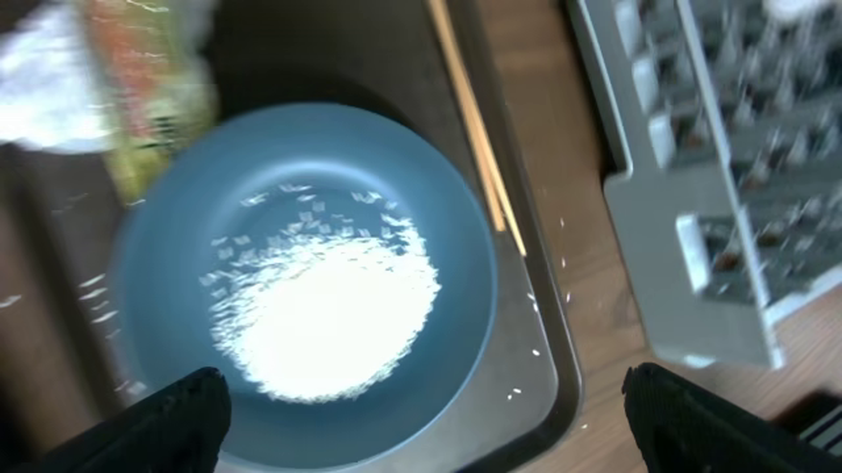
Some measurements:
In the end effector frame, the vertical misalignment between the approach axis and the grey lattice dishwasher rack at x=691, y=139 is 0.8 cm up.
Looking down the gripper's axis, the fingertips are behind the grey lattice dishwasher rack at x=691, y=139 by 20.7 cm.
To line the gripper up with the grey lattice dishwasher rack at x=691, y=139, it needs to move 17.5 cm right.
